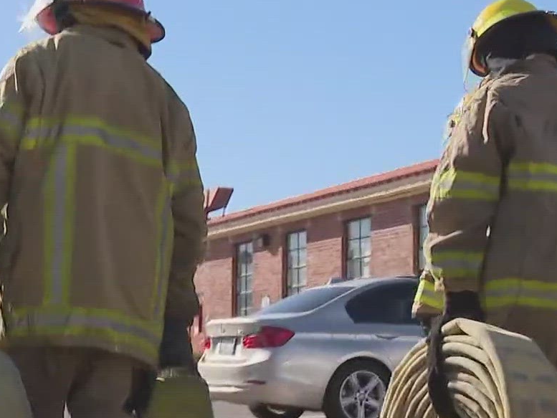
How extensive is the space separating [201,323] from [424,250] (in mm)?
27254

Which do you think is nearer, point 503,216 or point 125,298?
point 125,298

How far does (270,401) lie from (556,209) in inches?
278

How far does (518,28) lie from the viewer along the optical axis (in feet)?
13.6

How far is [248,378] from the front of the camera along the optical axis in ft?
34.8

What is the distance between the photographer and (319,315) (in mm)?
10878

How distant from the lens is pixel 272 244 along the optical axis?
2886 centimetres

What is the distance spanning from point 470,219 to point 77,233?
1.34 m

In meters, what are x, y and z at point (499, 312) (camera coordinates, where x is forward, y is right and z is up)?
(3.88, 0.71, -0.34)

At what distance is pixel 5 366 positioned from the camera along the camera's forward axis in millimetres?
3016

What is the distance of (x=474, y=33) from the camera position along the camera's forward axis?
4252 millimetres

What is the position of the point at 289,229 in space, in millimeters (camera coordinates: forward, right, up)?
(28280, 263, -483)

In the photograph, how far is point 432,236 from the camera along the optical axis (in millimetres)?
3958

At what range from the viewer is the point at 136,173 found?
3.37 m

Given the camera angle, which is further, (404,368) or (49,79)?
(404,368)

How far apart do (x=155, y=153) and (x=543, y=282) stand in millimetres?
1320

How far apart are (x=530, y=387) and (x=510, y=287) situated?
49 centimetres

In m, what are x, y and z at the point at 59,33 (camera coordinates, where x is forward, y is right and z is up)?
(3.49, -0.65, 0.52)

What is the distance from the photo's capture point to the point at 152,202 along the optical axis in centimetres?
341

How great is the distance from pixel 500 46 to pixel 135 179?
4.90 ft
